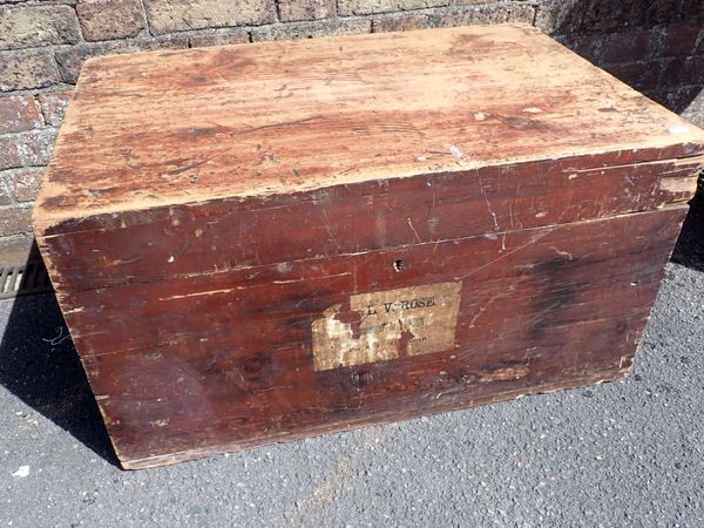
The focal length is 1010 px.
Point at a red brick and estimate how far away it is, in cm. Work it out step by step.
Location: (108, 48)
Edges: (58, 62), (187, 36)
Size in the image = sqrt((187 - 58)^2 + (62 - 36)^2) = 132 px
True size: about 21.5 cm
Depth = focal length * true size / size in the image = 1010 * 21.5 / 132 = 164.5 cm
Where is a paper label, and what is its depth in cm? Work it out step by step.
Location: (387, 325)
Edges: (313, 345), (459, 306)
Size in the image = sqrt((459 - 313)^2 + (345 - 306)^2) = 151 px
True size: about 20.4 cm
Depth = focal length * true size / size in the image = 1010 * 20.4 / 151 = 136.5 cm
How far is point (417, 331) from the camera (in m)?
1.382
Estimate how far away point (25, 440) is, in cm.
145.6
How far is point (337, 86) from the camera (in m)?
1.464
